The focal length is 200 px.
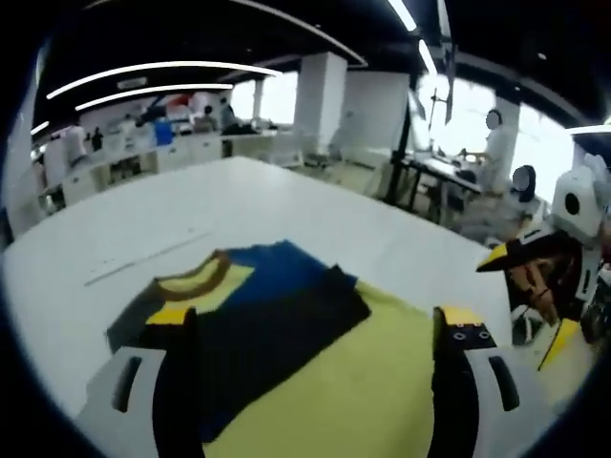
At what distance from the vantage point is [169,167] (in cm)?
165.6

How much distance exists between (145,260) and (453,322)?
0.401 metres

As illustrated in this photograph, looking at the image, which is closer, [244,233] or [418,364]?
[418,364]

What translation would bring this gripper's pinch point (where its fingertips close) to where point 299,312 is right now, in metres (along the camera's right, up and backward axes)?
(-0.014, -0.054, -0.103)

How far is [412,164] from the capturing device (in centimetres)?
57.8

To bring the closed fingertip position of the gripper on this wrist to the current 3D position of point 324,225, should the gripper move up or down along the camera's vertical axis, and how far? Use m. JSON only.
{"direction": "up", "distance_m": 0.051}

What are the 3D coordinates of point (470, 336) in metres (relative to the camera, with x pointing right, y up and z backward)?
(0.074, -0.052, -0.063)

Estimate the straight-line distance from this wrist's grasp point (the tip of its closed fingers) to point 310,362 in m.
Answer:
0.104

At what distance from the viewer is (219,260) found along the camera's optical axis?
28.4 centimetres

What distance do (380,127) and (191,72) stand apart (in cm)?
518.2

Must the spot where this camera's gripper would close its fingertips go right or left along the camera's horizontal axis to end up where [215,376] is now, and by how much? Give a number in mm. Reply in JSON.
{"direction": "left", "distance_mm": 92}

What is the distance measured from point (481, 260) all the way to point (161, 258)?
664mm

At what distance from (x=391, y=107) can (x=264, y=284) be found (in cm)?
437.7

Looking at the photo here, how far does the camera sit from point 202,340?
17.0 cm

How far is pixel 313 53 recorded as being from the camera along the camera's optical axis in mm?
2967

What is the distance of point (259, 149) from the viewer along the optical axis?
2449mm

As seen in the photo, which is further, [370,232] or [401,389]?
[370,232]

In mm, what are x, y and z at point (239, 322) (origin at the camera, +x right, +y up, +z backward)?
(-85, -110, -202)

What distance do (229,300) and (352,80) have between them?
15.969 feet

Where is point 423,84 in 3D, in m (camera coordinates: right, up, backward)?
(2.178, 2.796, -2.839)

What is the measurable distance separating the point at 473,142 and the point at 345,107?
9.263ft

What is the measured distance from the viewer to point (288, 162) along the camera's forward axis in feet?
7.836

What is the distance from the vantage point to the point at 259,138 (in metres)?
2.368

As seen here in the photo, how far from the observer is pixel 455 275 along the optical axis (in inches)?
12.16

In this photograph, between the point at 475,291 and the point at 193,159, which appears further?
the point at 193,159

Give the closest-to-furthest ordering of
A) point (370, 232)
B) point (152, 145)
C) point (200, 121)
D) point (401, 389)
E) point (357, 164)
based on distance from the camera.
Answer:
point (401, 389)
point (370, 232)
point (152, 145)
point (200, 121)
point (357, 164)

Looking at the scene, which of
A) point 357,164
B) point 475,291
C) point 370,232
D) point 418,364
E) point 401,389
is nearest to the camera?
point 401,389
